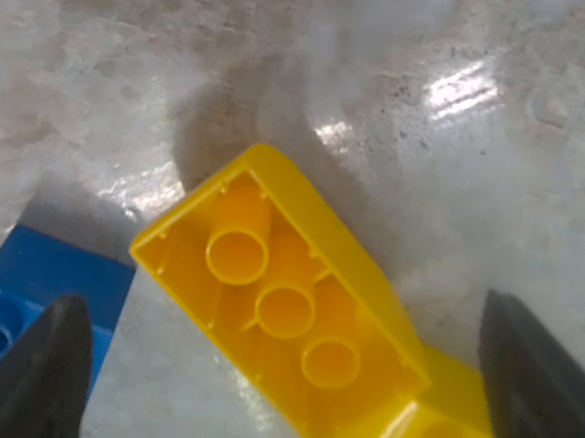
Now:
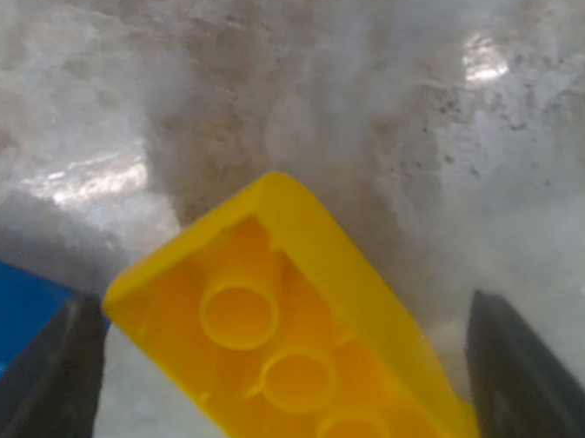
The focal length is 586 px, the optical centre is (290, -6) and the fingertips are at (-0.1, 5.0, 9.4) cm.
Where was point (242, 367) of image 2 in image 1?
[241, 301]
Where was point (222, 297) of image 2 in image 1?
[223, 240]
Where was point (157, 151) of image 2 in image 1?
[169, 134]
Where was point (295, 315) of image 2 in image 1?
[282, 254]
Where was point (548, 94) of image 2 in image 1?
[478, 79]
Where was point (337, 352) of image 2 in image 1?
[316, 286]
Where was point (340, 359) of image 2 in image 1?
[318, 291]
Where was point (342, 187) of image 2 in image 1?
[319, 160]
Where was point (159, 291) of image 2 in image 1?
[173, 238]
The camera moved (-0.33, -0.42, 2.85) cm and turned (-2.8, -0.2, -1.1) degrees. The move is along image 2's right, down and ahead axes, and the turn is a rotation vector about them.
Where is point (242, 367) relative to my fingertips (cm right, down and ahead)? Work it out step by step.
Match in image 1: (241, 301)
Lens distortion: small
Without the rotation = (241, 301) rotated by (2.8, 0.2, 1.1) degrees = (239, 264)
Parallax in y = 264 - 367 = -103 px
Pixels from centre = 264 - (-6) = 270 px
Depth = (focal length × move down - pixels from centre × move ahead) / parallax = (586 × (-0.42) - 270 × 2.85) / (-103) = (-246.12 - 769.5) / (-103) = -1015.62 / (-103) = 9.9 cm
Right of the camera ≈ -0.8 cm
Down from the camera ≈ 5.9 cm
From the fingertips = (right, down, depth) - fingertips = (-0.8, 5.9, 9.9) - (-0.1, 5.0, 9.4) = (-0.7, 0.9, 0.5) cm
Between the fingers? yes
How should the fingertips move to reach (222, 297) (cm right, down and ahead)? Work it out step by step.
Match in image 1: (223, 240)
Lens distortion: small
Without the rotation = (223, 240) rotated by (2.8, 0.2, 1.1) degrees = (222, 206)
Parallax in y = 206 - 297 = -91 px
Pixels from centre = 206 - (-6) = 212 px
Depth = (focal length × move down - pixels from centre × move ahead) / parallax = (586 × (-0.42) - 212 × 2.85) / (-91) = (-246.12 - 604.2) / (-91) = -850.32 / (-91) = 9.3 cm
Right of the camera ≈ -1.1 cm
Down from the camera ≈ 4.5 cm
From the fingertips = (right, down, depth) - fingertips = (-1.1, 4.5, 9.3) - (-0.1, 5.0, 9.4) = (-1.0, -0.5, -0.1) cm
Between the fingers? yes
